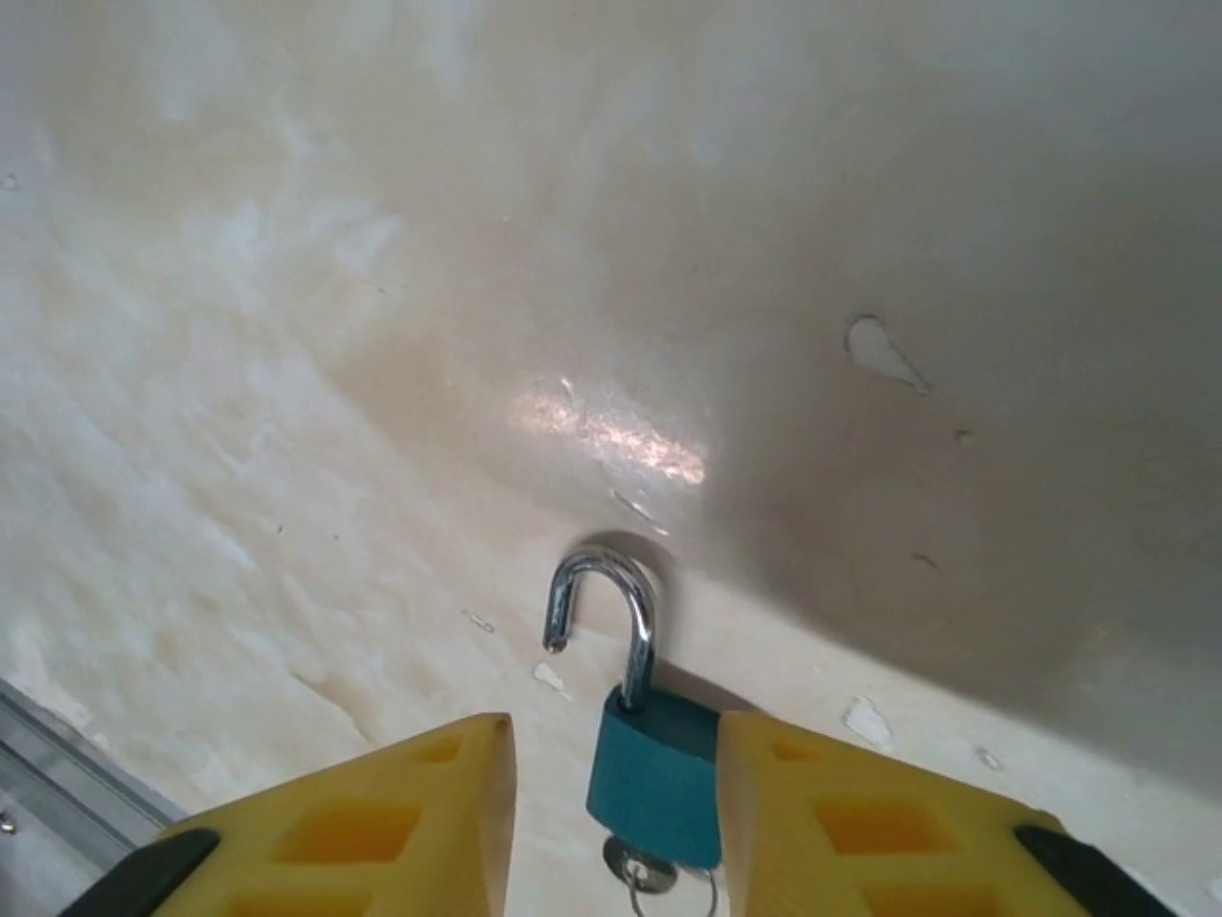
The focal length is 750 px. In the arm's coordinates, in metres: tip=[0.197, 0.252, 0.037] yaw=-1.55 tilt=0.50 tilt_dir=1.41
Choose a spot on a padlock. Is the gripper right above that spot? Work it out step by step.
Padlock: at (659, 774)
Spot straight below the gripper: (700, 636)
Offset right in the picture ≈ -0.001 m
Offset up in the picture ≈ -0.020 m
Picture right, in the arm's axes = (cos(yaw), sin(yaw)) = (cos(-1.55), sin(-1.55)) = (0.021, -1.000)
Picture up, in the arm's axes = (-sin(yaw), cos(yaw)) = (1.000, 0.021)
Move = offset right × picture right + offset up × picture up = -0.001 × (0.021, -1.000) + (-0.020) × (1.000, 0.021) = (-0.020, 0.001) m
Goal = tip + move = (0.197, 0.252) + (-0.020, 0.001) = (0.177, 0.253) m
Length of the move = √((-0.020)² + 0.001²) = 0.02002 m
Lined up (within 0.02 m)? 0.02002 ≥ 0.02, so no
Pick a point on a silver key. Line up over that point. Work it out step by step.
Silver key: at (638, 872)
Spot straight below the gripper: (700, 636)
Offset right in the picture ≈ -0.009 m
Offset up in the picture ≈ -0.053 m
Picture right, in the arm's axes = (cos(yaw), sin(yaw)) = (cos(-1.55), sin(-1.55)) = (0.021, -1.000)
Picture up, in the arm's axes = (-sin(yaw), cos(yaw)) = (1.000, 0.021)
Move = offset right × picture right + offset up × picture up = -0.009 × (0.021, -1.000) + (-0.053) × (1.000, 0.021) = (-0.053, 0.008) m
Goal = tip + move = (0.197, 0.252) + (-0.053, 0.008) = (0.144, 0.260) m
Length of the move = √((-0.053)² + 0.008²) = 0.054 m
Already lined up (within 0.02 m)? 0.054 ≥ 0.02, so no
